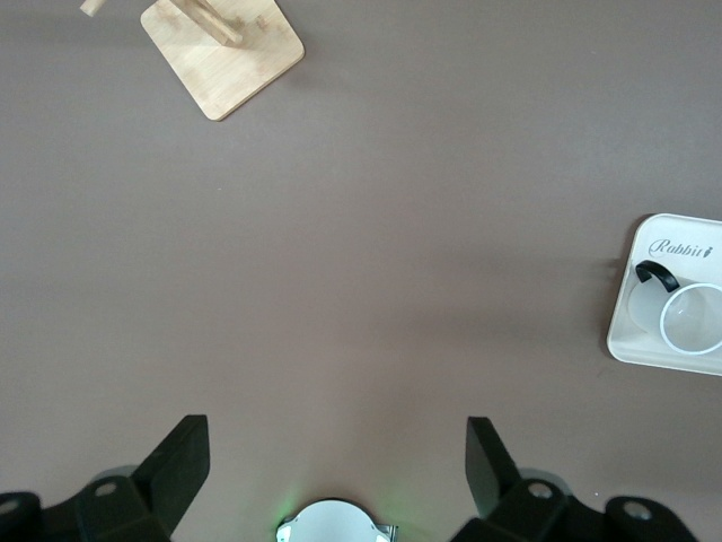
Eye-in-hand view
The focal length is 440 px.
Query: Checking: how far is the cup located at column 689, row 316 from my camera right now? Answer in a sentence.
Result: The cup located at column 689, row 316 has a depth from the camera of 61.3 cm.
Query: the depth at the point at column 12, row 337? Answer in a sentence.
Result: The image puts the point at column 12, row 337 at a depth of 67.4 cm.
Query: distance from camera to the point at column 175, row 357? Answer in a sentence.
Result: The distance from the camera to the point at column 175, row 357 is 67.3 cm.
